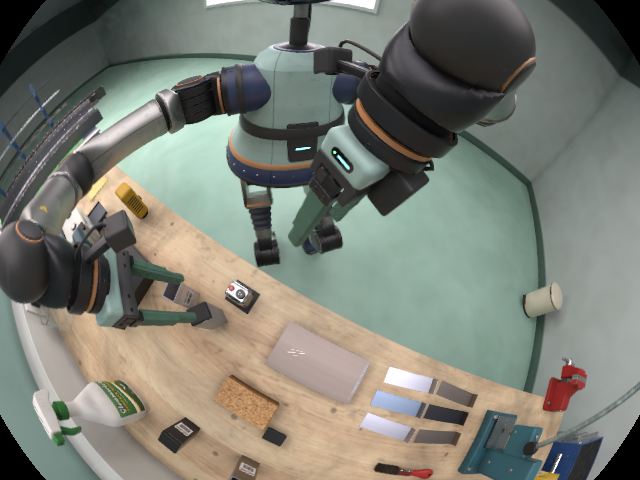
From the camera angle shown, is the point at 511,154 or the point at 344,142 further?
the point at 511,154

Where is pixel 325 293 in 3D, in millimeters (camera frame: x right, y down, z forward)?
(33, 322, 1296)

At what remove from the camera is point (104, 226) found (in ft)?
0.37

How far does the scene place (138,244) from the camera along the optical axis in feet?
1.43

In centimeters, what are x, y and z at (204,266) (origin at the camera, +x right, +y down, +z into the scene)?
(-25.6, 5.9, 43.9)

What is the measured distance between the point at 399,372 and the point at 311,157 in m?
0.53

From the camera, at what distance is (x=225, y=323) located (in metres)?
0.39

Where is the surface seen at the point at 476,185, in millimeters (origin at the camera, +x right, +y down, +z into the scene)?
(1728, -602, 1947)

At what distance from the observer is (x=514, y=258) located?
1592mm

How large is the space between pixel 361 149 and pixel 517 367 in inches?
89.80

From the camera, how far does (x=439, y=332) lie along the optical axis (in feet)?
4.08

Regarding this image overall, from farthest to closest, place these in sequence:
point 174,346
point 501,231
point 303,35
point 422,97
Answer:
point 501,231
point 174,346
point 303,35
point 422,97

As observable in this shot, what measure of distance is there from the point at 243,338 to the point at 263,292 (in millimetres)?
104

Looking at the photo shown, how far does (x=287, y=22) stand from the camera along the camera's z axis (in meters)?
2.02

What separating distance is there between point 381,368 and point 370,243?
114.0 centimetres

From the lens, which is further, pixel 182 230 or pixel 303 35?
pixel 182 230

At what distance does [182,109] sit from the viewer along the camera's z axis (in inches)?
12.84

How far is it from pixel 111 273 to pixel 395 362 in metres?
0.49

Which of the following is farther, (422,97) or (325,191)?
(325,191)

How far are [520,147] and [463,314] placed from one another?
8.249ft

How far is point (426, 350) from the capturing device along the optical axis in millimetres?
1184

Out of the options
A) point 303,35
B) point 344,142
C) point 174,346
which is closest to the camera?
point 344,142

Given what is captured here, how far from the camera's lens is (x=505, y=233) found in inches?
67.40
